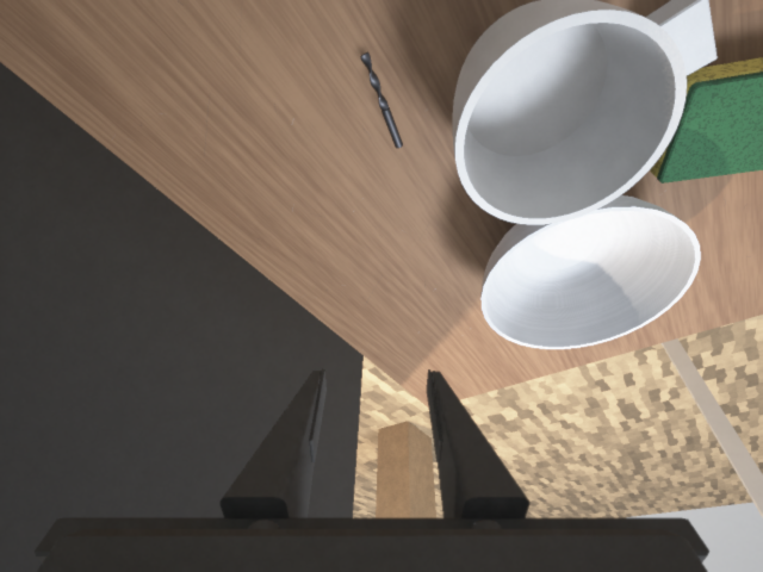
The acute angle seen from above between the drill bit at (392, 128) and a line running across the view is 68°.
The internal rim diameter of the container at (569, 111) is 0.100 meters.
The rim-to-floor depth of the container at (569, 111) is 0.065 meters.
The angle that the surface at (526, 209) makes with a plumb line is 2°.
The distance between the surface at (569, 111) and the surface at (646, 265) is 0.148 meters.
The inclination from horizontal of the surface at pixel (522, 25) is 87°.
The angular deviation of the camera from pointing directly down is 46°.
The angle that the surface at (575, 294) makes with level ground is 47°.
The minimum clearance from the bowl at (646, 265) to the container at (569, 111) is 0.007 meters.
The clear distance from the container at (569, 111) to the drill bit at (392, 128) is 0.039 meters.
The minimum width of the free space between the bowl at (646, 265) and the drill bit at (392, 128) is 0.099 meters.
